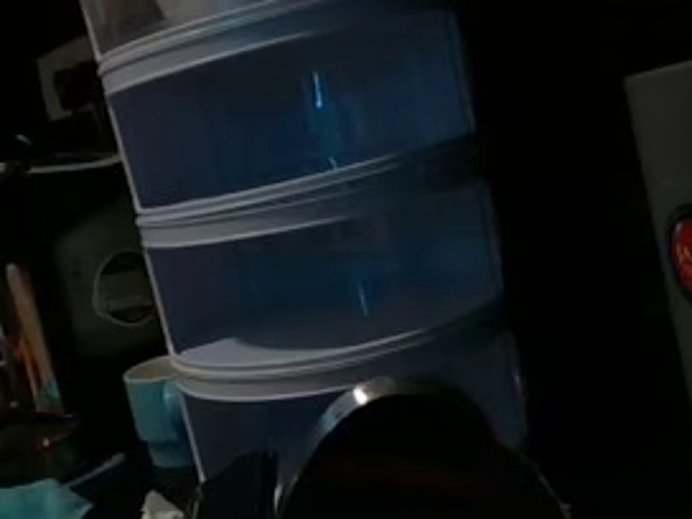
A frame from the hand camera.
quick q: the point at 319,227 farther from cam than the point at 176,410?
No
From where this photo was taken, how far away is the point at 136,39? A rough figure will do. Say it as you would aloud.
Sixty centimetres
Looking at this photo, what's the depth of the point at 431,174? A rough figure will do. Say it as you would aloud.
Sixty-one centimetres
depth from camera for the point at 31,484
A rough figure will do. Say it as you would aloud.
Seventy-one centimetres
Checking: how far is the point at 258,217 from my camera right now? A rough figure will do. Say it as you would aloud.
Fifty-nine centimetres
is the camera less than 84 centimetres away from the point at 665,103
Yes
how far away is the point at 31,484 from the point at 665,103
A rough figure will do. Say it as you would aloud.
Fifty centimetres
